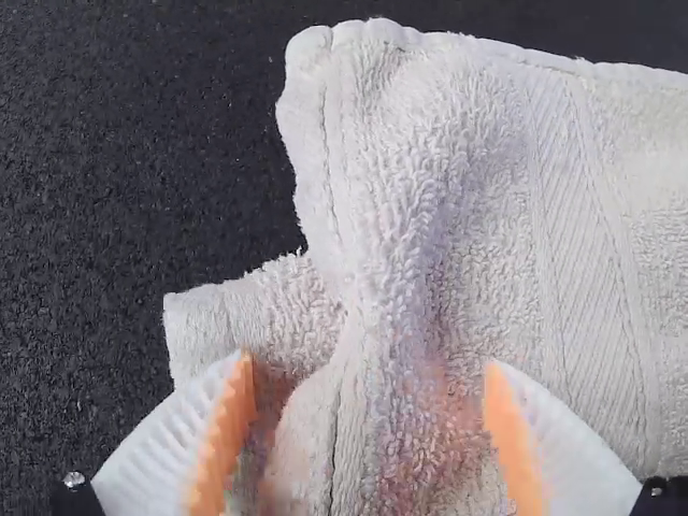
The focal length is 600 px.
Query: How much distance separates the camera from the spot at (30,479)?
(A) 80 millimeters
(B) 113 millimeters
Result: (B)
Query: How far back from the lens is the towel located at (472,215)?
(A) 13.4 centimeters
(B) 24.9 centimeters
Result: (A)
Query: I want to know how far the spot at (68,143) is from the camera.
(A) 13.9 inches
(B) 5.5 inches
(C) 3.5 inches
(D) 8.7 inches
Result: (B)
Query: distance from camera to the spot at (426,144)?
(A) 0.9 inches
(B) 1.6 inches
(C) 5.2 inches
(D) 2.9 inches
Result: (C)
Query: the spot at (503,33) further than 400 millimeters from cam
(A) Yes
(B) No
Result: (B)
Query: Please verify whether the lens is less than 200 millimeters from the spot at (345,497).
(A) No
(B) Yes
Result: (B)
